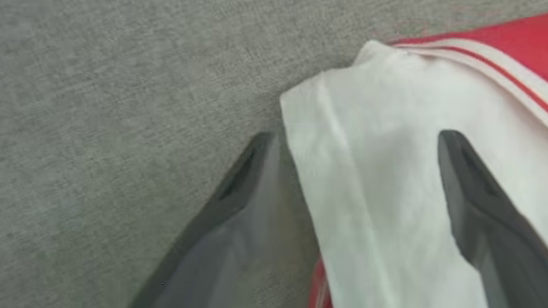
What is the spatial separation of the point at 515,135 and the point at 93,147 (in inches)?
5.15

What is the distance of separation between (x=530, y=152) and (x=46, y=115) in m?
0.15

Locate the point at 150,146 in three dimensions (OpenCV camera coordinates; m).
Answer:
(-0.039, -0.003, 0.137)

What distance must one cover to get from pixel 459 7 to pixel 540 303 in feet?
0.42

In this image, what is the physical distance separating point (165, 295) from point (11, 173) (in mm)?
89

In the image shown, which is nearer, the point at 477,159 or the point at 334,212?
the point at 477,159

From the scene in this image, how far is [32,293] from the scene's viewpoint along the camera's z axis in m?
0.14

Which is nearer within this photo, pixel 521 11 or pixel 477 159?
pixel 477 159

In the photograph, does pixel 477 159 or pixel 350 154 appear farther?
pixel 350 154

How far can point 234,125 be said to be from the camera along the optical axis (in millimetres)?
140

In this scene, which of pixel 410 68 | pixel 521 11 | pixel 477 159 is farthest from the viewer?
pixel 521 11

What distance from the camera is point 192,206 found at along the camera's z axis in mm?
140

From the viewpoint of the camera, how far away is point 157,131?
0.450 ft

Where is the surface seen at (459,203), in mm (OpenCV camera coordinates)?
(39, 11, 81)

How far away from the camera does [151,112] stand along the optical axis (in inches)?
5.39

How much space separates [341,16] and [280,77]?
33 mm

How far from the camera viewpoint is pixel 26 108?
0.435 feet

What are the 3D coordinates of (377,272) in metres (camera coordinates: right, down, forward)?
(0.029, 0.034, 0.115)

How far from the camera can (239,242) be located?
0.269ft

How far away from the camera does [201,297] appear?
72mm

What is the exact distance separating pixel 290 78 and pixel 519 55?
79 millimetres

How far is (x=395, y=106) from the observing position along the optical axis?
113 millimetres

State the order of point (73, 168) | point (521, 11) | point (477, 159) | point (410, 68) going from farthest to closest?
point (521, 11), point (73, 168), point (410, 68), point (477, 159)
